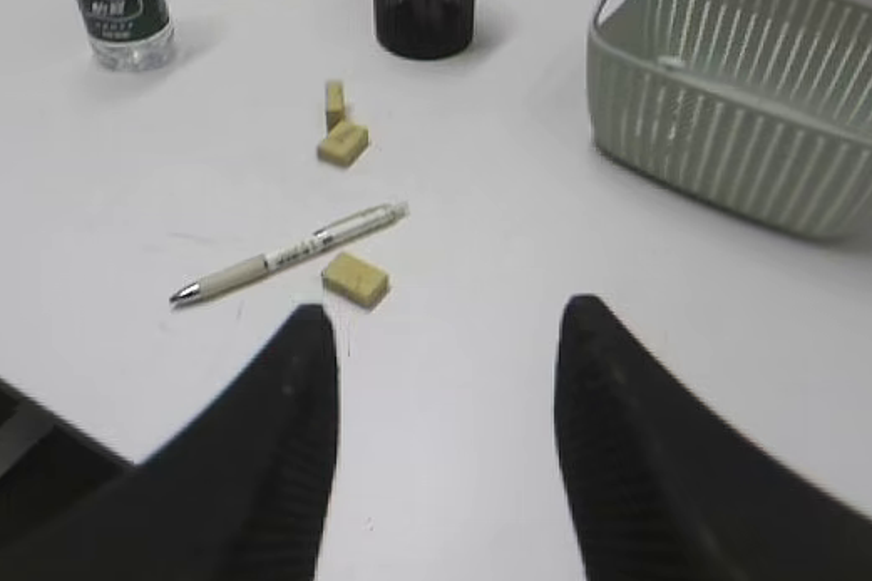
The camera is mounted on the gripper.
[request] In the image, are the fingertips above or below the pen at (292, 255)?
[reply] Below
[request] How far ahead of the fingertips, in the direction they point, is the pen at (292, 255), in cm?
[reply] 31.1 centimeters
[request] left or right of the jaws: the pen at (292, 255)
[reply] Left
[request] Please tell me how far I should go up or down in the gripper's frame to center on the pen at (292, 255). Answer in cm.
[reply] 15.2 centimeters down
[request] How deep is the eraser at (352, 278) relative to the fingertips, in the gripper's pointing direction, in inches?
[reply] 11.4 inches
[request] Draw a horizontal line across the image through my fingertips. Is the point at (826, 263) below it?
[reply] No
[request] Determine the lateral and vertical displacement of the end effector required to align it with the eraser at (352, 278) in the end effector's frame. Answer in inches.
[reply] 1.9 inches left, then 6.1 inches down
